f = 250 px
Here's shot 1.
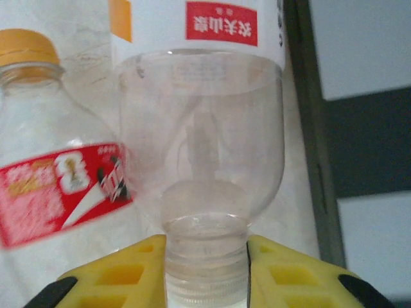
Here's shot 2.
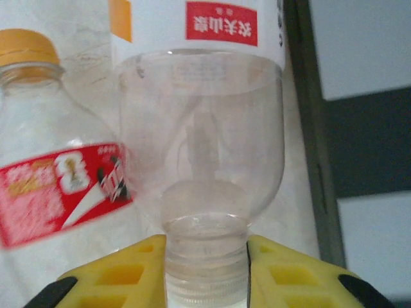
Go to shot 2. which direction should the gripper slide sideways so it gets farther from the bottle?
right
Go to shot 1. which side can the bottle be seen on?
left
